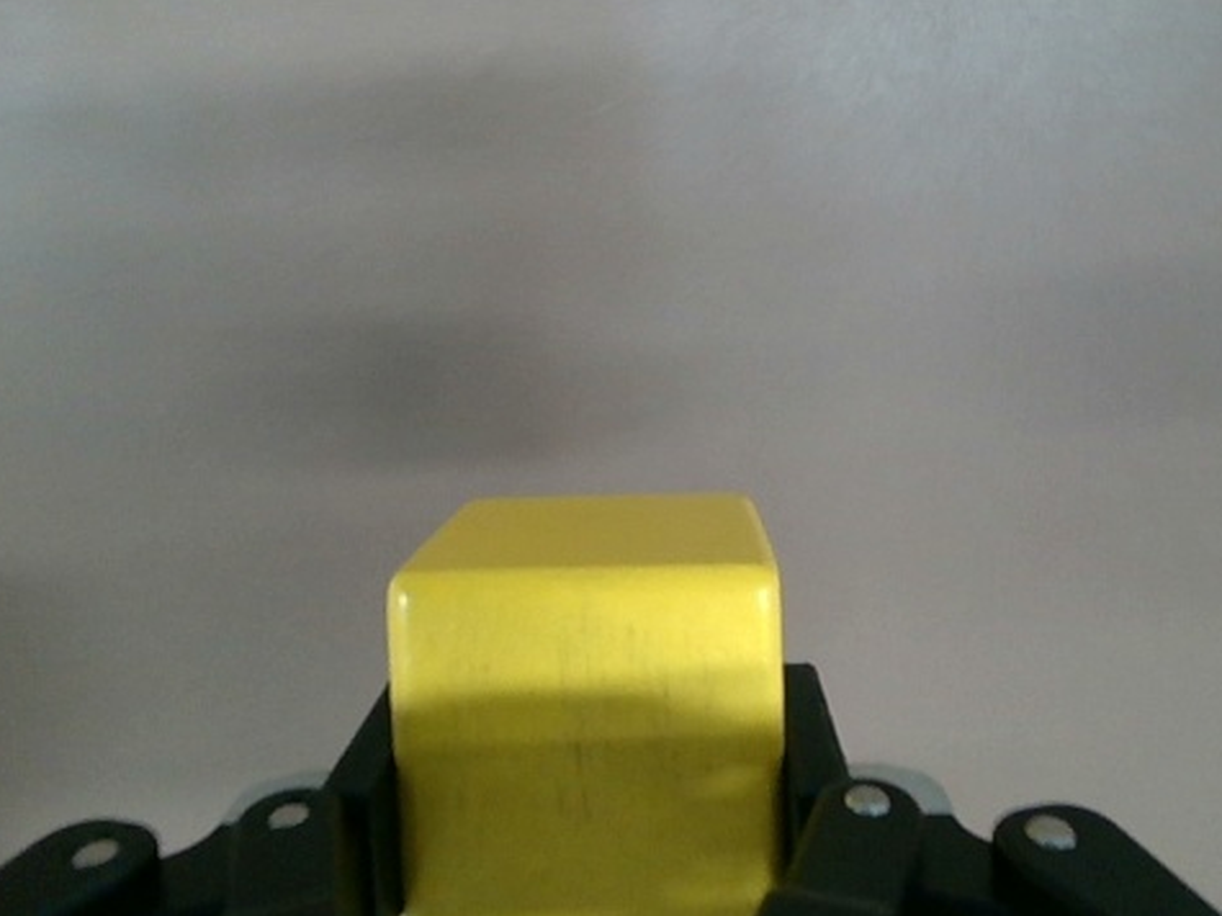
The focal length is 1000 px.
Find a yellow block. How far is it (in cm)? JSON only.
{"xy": [587, 652], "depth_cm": 12.9}
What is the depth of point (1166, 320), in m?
0.359
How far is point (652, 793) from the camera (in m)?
0.129
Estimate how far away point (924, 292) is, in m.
0.357
